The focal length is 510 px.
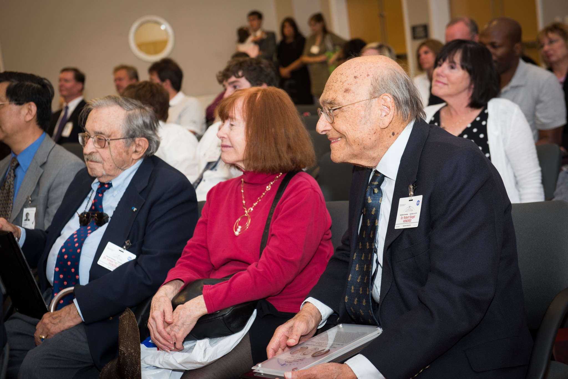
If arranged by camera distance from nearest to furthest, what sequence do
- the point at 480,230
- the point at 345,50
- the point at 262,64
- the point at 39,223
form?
the point at 480,230 → the point at 39,223 → the point at 262,64 → the point at 345,50

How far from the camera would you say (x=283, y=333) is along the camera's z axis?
1.60m

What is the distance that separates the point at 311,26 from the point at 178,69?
12.5 ft

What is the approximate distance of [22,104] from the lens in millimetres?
3021

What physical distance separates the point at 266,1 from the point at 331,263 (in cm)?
1003

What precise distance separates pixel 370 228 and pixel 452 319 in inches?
15.9

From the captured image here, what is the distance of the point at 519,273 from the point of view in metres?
1.50

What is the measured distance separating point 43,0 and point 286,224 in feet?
31.0

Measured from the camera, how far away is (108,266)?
2.21 m

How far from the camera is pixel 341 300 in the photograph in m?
1.67

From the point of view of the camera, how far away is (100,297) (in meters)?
2.12

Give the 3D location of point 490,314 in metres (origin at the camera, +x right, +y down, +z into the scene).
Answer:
(0.57, 0.34, 1.41)

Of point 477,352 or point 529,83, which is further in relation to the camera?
point 529,83

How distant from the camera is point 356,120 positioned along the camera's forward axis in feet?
5.12

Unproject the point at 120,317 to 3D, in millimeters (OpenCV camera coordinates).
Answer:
(-582, 454, 1817)

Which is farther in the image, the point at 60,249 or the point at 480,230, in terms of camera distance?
the point at 60,249

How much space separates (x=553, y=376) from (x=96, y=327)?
1.71 m

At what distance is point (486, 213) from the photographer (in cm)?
135

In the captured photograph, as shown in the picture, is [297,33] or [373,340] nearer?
[373,340]

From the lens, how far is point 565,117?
13.0ft

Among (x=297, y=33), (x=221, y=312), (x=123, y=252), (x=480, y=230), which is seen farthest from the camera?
(x=297, y=33)

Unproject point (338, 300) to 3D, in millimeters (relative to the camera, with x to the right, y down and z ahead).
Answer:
(184, 375, 1725)

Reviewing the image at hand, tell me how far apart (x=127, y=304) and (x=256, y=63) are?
210 centimetres
